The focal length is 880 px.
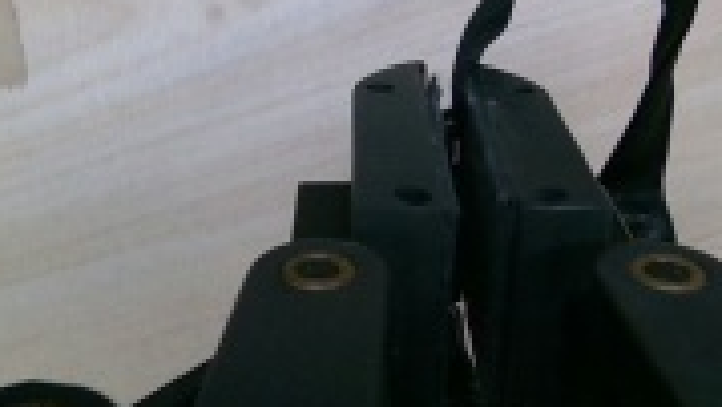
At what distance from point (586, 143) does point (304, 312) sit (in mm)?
118

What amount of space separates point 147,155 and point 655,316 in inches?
5.02

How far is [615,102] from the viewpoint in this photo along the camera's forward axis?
0.587 feet

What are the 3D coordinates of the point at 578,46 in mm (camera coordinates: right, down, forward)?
(46, -33, 181)

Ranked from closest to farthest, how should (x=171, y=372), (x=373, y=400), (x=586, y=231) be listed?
(x=373, y=400)
(x=586, y=231)
(x=171, y=372)

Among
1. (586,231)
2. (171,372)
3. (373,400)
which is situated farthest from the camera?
(171,372)

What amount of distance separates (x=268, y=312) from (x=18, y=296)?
4.60 inches

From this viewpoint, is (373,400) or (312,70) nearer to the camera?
(373,400)

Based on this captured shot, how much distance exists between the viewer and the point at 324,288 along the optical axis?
0.077 metres

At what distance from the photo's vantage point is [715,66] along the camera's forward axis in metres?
0.180

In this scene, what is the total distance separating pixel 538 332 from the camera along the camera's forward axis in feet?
0.286

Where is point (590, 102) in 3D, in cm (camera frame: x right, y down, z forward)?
(4.8, -2.1, 17.9)

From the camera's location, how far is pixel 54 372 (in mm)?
171

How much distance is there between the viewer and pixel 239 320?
72 millimetres

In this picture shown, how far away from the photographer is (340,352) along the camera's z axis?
0.068 m

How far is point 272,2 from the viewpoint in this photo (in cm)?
18.3

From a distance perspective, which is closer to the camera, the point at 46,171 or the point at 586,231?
the point at 586,231

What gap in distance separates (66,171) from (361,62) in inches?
2.50

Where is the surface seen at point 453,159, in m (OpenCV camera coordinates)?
(0.013, -0.006, 0.118)

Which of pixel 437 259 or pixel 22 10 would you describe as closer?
pixel 437 259

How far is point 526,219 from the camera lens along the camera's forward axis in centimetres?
8.4

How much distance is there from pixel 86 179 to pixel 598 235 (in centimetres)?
12.1

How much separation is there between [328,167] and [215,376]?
0.372 feet
